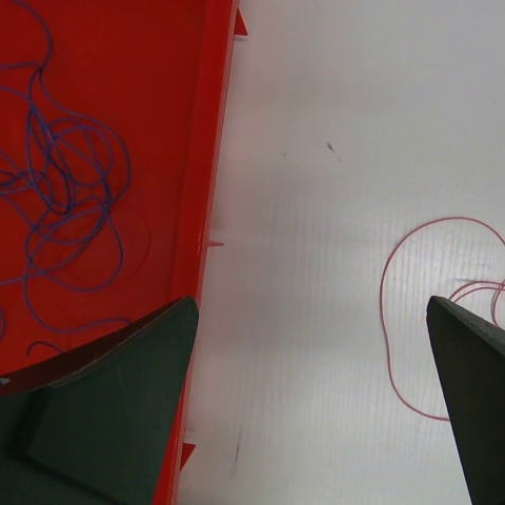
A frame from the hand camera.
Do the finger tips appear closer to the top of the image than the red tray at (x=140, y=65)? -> no
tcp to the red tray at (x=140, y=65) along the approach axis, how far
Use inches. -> ~8.2 in
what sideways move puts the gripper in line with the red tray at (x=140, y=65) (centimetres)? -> left by 12.3 cm
